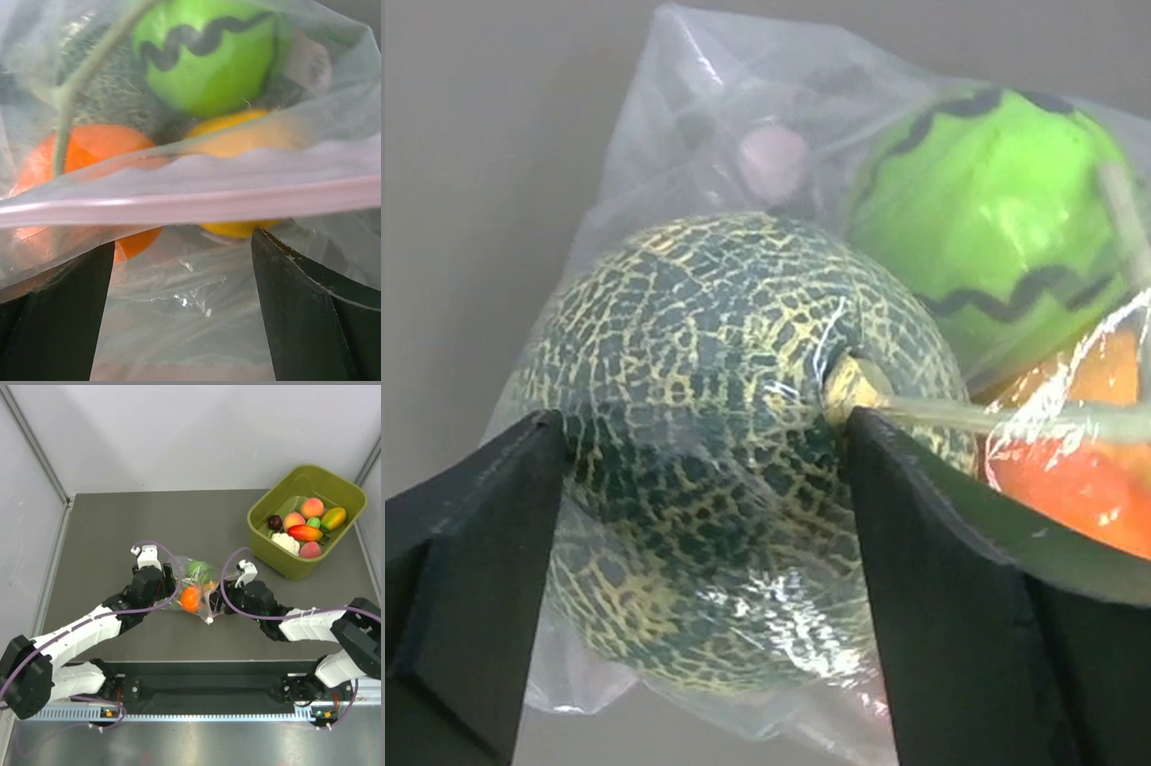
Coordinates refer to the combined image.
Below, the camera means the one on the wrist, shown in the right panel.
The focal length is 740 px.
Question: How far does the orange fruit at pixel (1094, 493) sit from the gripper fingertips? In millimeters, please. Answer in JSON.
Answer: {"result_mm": 107}

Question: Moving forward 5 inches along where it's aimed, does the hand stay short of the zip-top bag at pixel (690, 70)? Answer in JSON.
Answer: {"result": true}

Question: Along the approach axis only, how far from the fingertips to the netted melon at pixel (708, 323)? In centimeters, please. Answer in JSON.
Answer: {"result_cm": 1.2}

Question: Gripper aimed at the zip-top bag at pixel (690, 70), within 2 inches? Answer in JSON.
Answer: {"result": true}

